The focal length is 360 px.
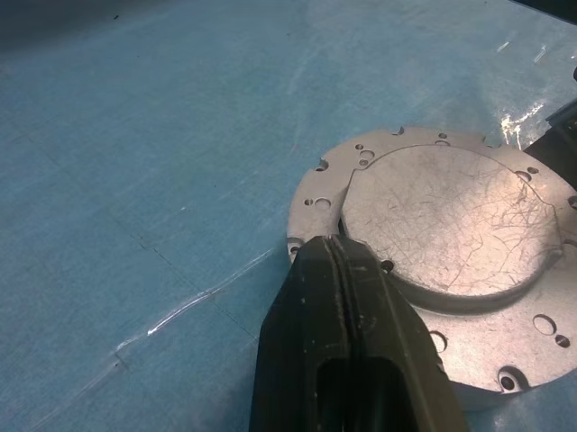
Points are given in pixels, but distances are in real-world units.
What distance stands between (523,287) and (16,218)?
18.6 cm

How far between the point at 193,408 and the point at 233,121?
13.5 centimetres

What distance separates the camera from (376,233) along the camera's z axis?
0.347 feet

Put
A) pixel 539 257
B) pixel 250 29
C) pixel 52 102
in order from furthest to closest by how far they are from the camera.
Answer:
pixel 250 29, pixel 52 102, pixel 539 257

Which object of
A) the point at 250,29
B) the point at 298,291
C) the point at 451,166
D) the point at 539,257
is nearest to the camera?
the point at 298,291

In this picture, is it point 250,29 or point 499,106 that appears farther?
point 250,29

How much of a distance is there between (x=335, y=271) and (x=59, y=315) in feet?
0.337

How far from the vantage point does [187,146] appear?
0.176 m

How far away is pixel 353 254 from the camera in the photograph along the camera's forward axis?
84 millimetres

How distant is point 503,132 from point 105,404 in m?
0.214

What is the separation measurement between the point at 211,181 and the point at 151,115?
0.202 ft

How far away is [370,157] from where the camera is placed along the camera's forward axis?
0.433 ft

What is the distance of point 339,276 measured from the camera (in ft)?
0.247

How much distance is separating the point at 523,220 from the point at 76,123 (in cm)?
20.6

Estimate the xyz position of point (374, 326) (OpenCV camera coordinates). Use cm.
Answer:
(1.5, 1.9, 6.2)

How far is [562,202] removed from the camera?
113 mm

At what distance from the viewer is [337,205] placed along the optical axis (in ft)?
0.391

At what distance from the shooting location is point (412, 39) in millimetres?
247

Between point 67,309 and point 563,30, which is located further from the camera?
point 563,30

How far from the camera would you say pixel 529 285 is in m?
0.096

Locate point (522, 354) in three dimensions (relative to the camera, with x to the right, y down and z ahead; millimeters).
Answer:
(58, 34, 89)

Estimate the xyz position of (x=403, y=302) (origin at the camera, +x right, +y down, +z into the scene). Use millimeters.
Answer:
(23, 17, 72)

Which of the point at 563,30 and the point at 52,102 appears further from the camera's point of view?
the point at 563,30
